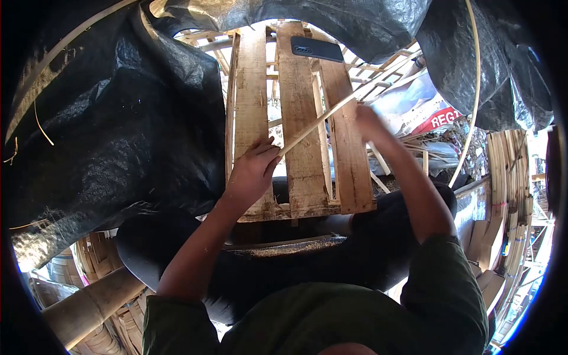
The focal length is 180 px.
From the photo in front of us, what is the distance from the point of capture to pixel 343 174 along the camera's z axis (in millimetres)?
399

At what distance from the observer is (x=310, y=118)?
0.415 m

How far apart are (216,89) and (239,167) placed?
332 millimetres

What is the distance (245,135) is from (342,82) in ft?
0.994

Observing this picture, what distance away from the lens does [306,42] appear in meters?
0.426

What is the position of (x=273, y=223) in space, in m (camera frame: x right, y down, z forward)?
(-0.036, 0.215, 0.744)

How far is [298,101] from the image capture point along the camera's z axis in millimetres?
418

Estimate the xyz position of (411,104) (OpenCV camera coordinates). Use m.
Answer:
(0.549, -0.292, 0.589)

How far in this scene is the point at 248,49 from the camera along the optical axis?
421 millimetres

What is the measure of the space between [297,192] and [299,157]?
79 mm

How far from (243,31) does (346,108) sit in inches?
15.60

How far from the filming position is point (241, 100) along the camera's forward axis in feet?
1.304

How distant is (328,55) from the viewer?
434mm

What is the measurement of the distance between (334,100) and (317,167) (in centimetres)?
18.0

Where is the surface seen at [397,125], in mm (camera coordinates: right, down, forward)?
(567, -230, 744)

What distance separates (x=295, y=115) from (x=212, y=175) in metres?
0.462

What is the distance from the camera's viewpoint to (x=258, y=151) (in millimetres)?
338

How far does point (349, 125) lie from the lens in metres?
0.420
